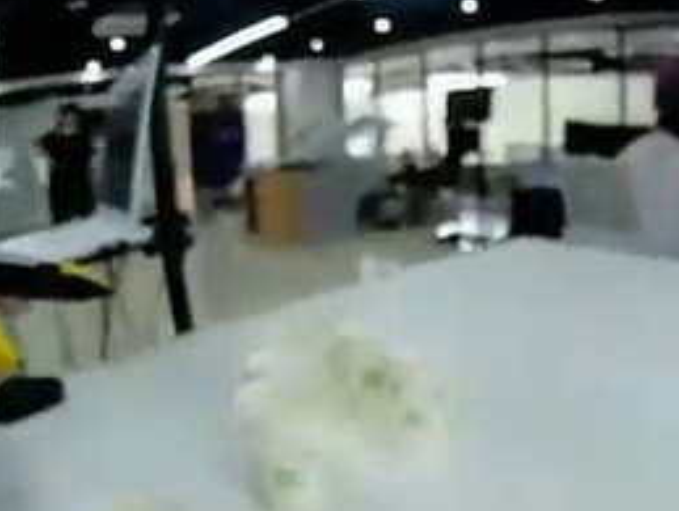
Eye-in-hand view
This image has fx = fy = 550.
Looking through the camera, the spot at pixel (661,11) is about 4.3 m away.
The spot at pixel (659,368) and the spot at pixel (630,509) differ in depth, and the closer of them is the spot at pixel (630,509).
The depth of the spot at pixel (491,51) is 5.4 m.
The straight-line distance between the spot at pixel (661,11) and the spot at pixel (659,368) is 5.3 m.
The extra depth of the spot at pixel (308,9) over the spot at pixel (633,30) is 0.7 m.
